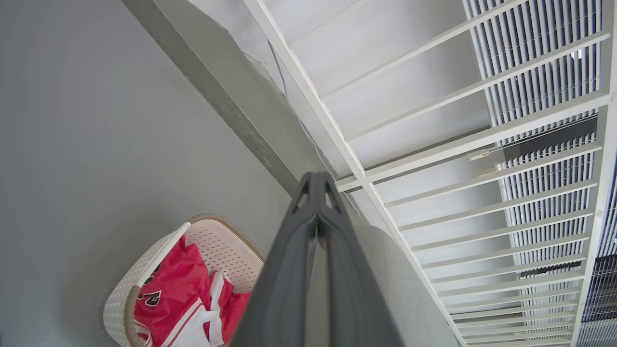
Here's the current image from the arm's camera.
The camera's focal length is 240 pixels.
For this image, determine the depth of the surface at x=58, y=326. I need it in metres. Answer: 0.304
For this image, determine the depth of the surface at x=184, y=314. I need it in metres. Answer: 0.395
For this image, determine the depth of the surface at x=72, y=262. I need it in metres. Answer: 0.345
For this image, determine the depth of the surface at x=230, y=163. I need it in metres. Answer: 0.709
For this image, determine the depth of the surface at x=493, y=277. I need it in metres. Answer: 1.287
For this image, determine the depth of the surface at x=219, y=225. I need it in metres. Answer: 0.452
